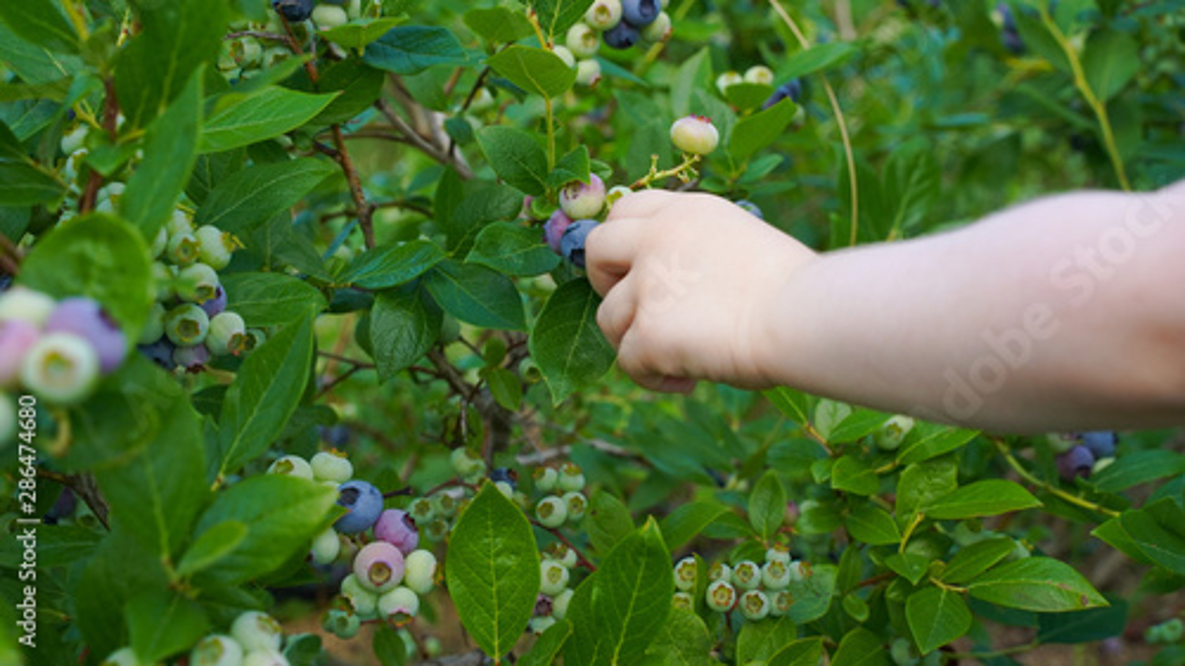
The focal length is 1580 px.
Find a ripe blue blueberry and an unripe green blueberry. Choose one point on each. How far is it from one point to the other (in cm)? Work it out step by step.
Ripe blue blueberry: pixel (91, 330), depth: about 28.6 cm
Unripe green blueberry: pixel (60, 368), depth: about 28.1 cm
Difference in the image plane: about 0.8 cm
Depth difference = 28.6 - 28.1 = 0.5 cm
Straight-line distance = sqrt(difference in the image plane^2 + depth difference^2) = sqrt(0.8^2 + 0.5^2) = 0.9 cm
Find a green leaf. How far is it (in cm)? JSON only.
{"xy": [494, 572], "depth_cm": 38.9}
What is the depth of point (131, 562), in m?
0.329
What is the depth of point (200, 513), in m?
0.330
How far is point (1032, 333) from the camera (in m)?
0.322
